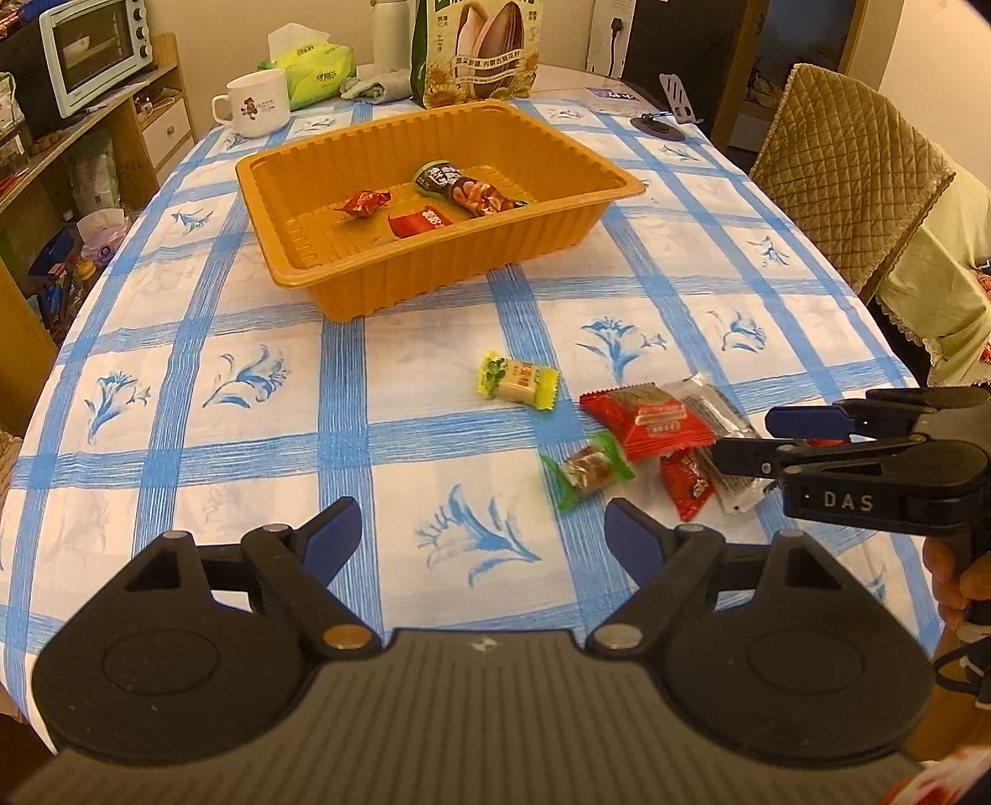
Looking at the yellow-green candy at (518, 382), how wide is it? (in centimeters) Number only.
2.5

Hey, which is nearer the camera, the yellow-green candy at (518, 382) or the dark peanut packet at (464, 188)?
yellow-green candy

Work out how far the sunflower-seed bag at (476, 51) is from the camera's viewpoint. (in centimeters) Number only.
50.6

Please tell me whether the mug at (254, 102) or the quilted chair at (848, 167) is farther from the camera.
quilted chair

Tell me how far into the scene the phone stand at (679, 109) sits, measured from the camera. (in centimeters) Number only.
53.4

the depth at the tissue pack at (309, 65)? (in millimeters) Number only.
535

